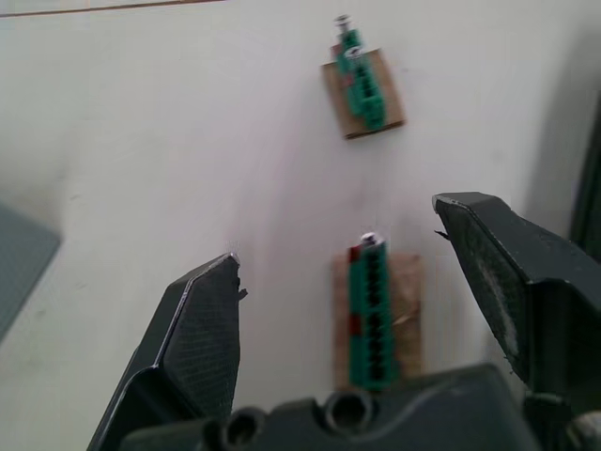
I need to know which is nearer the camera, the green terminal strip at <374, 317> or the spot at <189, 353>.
It's the spot at <189, 353>.
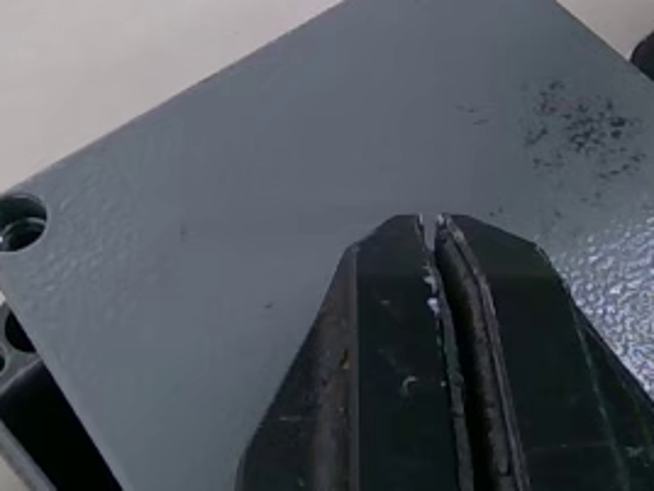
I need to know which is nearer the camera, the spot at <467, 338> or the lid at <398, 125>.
It's the spot at <467, 338>.
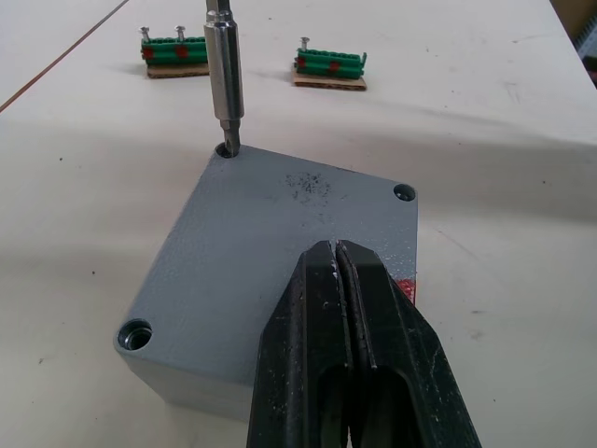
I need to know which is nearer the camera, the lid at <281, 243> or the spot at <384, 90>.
It's the lid at <281, 243>.
